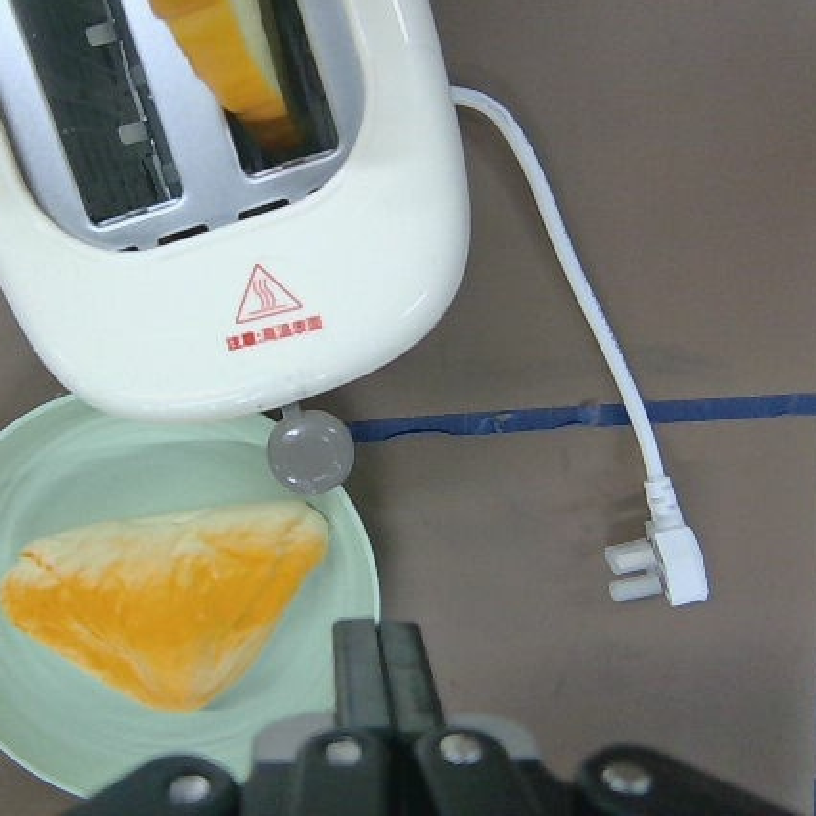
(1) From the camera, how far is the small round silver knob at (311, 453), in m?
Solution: It's 0.247 metres away.
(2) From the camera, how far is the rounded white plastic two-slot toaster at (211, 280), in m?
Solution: It's 0.225 metres away.
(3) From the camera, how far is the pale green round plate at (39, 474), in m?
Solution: It's 0.395 metres away.
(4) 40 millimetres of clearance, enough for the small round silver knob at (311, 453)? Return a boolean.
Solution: True
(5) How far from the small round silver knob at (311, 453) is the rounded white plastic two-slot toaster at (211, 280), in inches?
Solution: About 2.3 inches, straight-line.
